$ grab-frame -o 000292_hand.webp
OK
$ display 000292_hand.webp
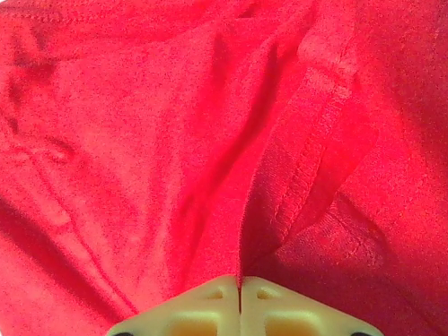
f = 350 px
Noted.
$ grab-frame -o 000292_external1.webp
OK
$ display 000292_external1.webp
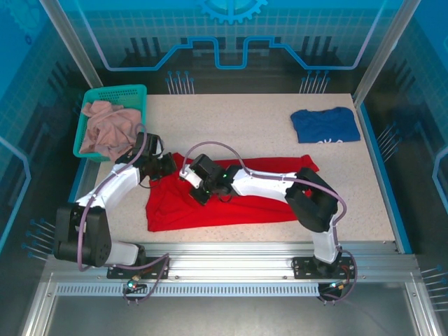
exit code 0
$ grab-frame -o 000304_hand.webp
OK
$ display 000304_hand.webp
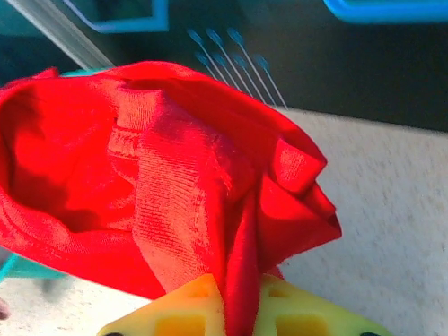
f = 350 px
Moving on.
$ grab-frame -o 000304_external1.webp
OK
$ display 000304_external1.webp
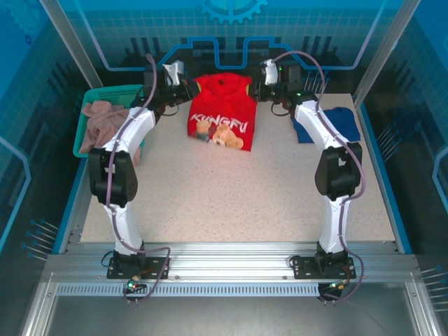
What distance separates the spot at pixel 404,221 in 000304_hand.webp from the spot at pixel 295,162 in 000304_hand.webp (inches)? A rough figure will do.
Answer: 11 inches
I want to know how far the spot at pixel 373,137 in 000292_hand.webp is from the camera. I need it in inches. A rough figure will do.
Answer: 5 inches.
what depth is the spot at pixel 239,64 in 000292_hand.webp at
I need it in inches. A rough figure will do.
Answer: 6 inches or so.
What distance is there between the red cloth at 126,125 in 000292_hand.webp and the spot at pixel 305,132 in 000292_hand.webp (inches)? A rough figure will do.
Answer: ~3 inches
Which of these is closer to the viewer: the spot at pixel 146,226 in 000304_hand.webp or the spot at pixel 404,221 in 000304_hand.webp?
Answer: The closer one is the spot at pixel 146,226 in 000304_hand.webp.
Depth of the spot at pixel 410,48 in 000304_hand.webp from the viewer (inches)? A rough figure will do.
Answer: 11 inches.
